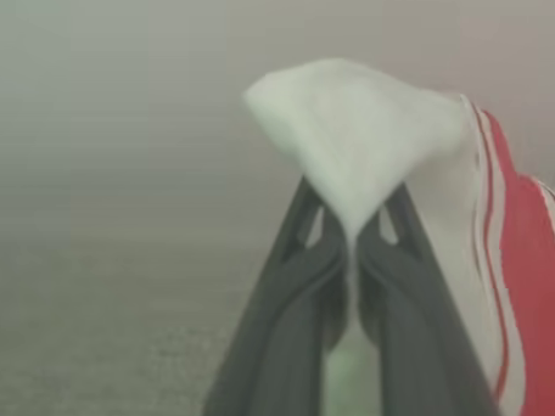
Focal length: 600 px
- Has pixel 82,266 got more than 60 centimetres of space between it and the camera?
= No.
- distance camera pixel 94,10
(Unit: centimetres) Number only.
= 34.5
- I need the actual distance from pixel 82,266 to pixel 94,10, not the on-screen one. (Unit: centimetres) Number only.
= 15.3
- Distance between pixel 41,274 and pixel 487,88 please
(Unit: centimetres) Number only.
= 26.1
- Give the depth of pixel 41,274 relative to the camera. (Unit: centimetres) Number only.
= 27.1
